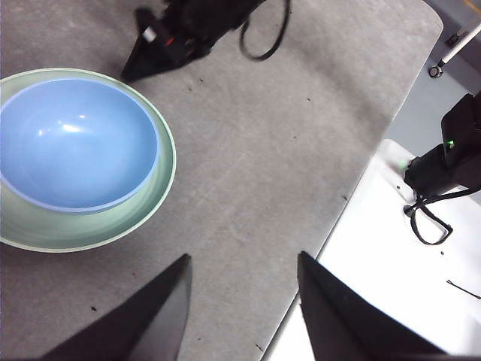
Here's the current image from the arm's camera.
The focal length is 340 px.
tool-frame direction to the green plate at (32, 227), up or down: Down
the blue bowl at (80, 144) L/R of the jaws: Left
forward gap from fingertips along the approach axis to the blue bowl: 22.1 cm
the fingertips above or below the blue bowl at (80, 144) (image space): Below
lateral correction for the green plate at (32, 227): Left
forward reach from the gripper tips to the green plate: 14.0 cm
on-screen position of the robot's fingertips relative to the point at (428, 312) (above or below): Above
